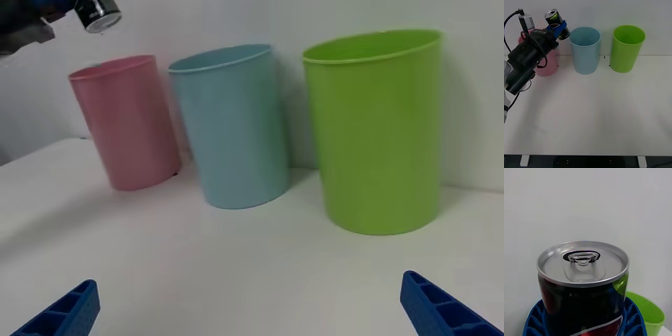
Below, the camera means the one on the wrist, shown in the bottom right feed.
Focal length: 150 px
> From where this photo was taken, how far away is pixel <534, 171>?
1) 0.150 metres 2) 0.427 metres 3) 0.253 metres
3
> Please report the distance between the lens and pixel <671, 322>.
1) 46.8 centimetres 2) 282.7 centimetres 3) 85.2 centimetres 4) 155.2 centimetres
3
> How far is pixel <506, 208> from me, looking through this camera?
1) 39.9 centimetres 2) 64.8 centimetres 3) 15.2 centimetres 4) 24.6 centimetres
4
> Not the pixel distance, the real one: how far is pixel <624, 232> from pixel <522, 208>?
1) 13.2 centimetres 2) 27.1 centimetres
2
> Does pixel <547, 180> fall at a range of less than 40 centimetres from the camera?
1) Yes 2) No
1
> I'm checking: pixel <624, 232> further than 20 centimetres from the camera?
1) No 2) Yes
2
